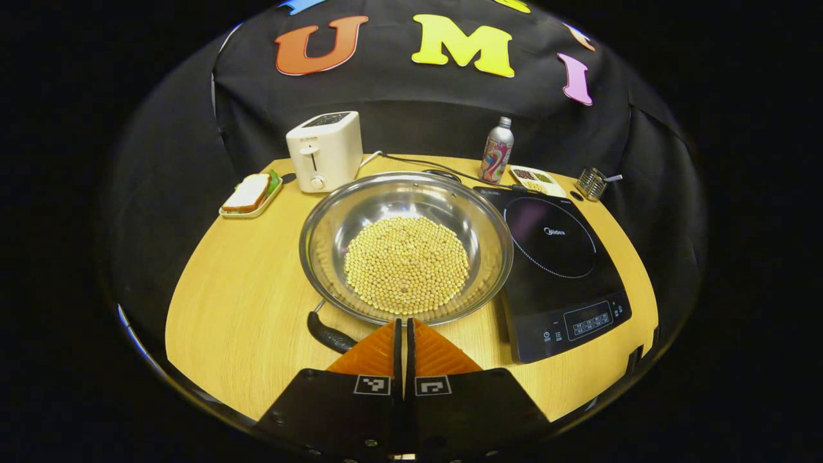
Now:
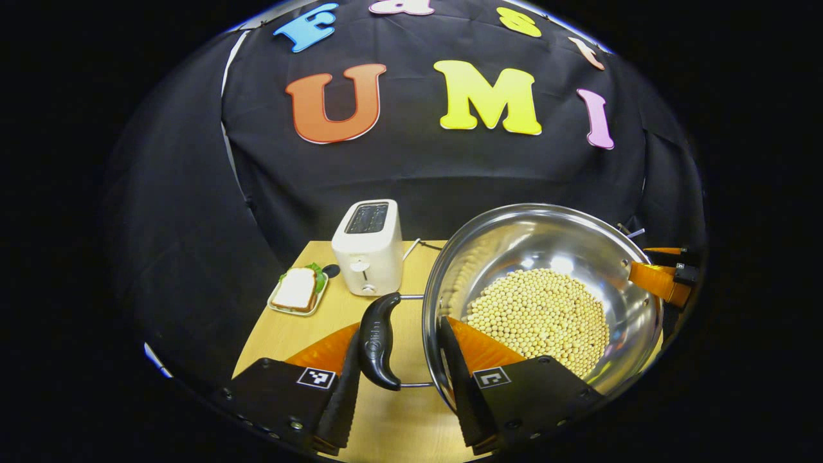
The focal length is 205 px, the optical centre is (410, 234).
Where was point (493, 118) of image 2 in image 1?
[465, 58]
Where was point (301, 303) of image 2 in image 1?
[249, 201]
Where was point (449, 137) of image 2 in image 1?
[419, 69]
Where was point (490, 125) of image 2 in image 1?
[461, 63]
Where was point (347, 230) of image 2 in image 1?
[304, 126]
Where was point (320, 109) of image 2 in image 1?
[302, 50]
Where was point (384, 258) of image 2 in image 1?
[334, 143]
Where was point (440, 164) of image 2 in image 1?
[408, 91]
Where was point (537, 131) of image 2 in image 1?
[510, 74]
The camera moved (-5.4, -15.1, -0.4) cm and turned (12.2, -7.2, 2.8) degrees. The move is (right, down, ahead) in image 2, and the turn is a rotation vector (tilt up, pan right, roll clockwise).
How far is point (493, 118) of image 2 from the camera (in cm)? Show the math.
Same point in image 1: (465, 58)
Lens distortion: too large to triangulate
Depth by eye: about 49.7 cm
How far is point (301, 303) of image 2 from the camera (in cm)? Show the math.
Same point in image 1: (249, 201)
Lens distortion: too large to triangulate
Depth by eye: about 36.8 cm
